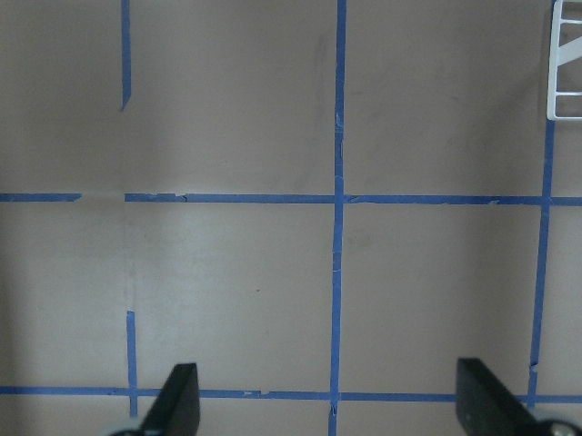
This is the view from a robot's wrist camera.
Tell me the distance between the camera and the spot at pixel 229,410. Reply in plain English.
Estimated at 519 mm.

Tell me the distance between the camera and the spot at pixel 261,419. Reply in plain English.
Estimated at 519 mm.

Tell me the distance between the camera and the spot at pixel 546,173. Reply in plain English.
Estimated at 484 mm.

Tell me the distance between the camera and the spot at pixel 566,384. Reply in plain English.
Estimated at 507 mm.

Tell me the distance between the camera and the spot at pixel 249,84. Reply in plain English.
Estimated at 481 mm.

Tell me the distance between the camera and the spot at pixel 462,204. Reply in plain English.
Estimated at 489 mm.

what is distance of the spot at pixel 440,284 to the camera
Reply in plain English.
Roughly 499 mm from the viewpoint.

